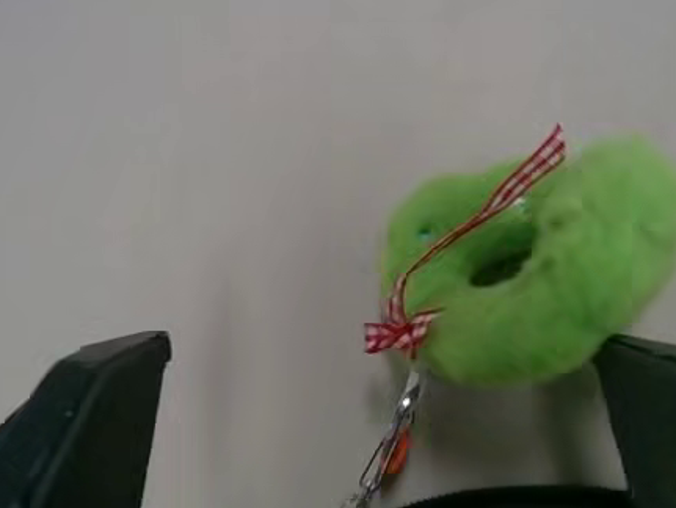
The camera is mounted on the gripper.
The distance from the camera to point x=151, y=366 is 93 millimetres.
Between point x=488, y=201 and the fuzzy green ball near x=543, y=268, the nearer to the camera turns out to be the fuzzy green ball near x=543, y=268.
The depth at point x=653, y=239 is 102 millimetres.
Comparing point x=407, y=505 and point x=19, y=453, the smaller distance from the camera belongs to point x=19, y=453.
Point x=488, y=201 and the fuzzy green ball near x=543, y=268 sit about 28 millimetres from each other.
